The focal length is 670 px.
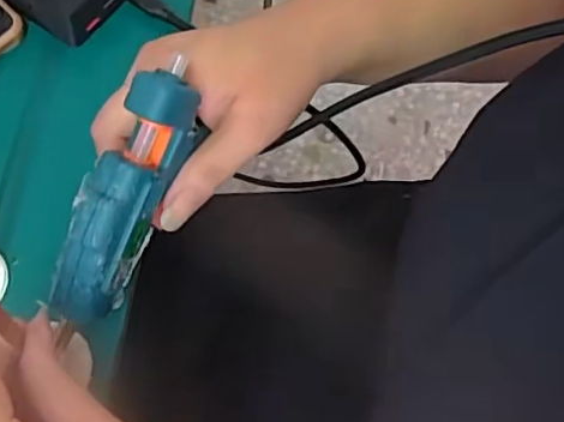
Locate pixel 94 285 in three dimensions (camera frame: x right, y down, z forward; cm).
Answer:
(-7.9, 3.1, 27.6)

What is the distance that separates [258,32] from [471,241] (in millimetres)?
146

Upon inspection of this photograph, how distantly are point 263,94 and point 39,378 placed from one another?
0.506 ft

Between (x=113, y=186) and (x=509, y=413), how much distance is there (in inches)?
6.30

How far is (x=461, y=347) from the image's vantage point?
0.22 meters

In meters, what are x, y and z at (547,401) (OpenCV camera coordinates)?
(0.067, 0.049, 0.190)

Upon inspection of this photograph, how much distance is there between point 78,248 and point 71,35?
15.0 cm

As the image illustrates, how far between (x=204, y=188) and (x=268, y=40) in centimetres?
7.8

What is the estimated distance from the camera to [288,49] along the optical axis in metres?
0.32

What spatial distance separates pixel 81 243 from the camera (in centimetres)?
27.2

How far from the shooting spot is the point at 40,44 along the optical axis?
372 millimetres

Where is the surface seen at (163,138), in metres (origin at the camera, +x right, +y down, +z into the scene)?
(-0.052, -0.032, 0.287)

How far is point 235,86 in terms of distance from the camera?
0.30 meters

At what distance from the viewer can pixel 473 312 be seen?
220 millimetres

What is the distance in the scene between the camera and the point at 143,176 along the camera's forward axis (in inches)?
10.70

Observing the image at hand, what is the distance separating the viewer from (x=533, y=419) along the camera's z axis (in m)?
0.19

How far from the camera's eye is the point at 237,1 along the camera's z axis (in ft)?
4.13
